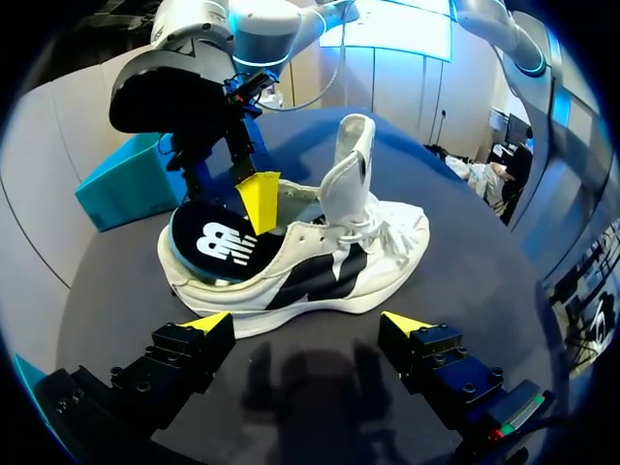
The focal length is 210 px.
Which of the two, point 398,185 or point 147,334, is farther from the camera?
point 398,185

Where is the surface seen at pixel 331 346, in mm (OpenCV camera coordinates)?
(23, 107, 180)

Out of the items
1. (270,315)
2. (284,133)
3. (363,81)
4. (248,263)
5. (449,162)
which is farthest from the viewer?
(449,162)

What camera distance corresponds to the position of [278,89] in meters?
1.698

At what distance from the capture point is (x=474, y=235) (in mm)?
263

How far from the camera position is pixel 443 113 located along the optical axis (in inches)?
60.78

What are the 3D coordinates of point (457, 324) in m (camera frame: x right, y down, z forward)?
(0.174, 0.101, 0.176)

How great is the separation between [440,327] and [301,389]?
145 mm

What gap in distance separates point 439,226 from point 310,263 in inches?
9.93

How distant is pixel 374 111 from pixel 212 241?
2.264 m

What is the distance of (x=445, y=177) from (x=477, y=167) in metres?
1.913

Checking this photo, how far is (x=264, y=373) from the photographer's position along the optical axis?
0.533ft

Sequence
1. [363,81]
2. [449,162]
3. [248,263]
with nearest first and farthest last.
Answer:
[248,263], [363,81], [449,162]

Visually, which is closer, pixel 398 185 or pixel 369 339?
pixel 369 339

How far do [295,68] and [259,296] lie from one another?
2.180m

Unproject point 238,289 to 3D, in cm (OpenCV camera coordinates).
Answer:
(-5.0, 3.7, 13.9)

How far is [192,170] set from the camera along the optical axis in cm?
15.2

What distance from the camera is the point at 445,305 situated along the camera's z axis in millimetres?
194

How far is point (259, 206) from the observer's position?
13.0cm

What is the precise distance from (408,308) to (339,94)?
83.92 inches

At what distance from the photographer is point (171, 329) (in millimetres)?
66

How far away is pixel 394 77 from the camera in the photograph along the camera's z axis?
1.471m
